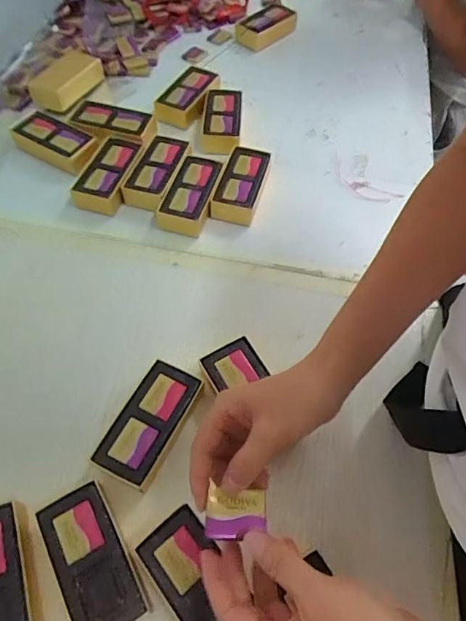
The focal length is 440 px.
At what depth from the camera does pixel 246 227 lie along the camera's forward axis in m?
0.57

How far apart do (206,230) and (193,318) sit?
0.13 meters

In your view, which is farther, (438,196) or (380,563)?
(380,563)

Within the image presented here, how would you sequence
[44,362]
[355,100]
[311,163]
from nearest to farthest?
[44,362]
[311,163]
[355,100]

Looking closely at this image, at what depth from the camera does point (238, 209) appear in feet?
1.83

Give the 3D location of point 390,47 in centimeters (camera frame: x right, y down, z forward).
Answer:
(28.9, -48.2, 80.2)

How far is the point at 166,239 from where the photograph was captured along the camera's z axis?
56.0 cm

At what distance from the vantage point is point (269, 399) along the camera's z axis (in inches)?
11.07

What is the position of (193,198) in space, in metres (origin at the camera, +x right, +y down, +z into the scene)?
(-0.050, -0.143, 0.562)

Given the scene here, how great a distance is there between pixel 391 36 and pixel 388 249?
71.1cm

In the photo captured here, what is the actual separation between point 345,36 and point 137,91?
0.42m

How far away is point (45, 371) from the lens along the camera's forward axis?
47.0 cm

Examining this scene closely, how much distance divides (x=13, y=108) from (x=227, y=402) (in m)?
0.66

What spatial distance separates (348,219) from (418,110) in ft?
0.90

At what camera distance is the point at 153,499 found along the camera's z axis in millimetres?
406

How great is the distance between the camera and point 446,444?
0.31m

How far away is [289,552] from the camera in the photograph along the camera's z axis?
0.25 meters

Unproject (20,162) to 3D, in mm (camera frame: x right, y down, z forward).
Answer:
(-301, -209, 628)

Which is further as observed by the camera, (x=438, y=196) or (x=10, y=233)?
(x=10, y=233)

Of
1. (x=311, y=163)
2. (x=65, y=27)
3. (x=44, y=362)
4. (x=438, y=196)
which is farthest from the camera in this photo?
(x=65, y=27)

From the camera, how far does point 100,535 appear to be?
36.1 centimetres

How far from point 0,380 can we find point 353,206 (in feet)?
1.57
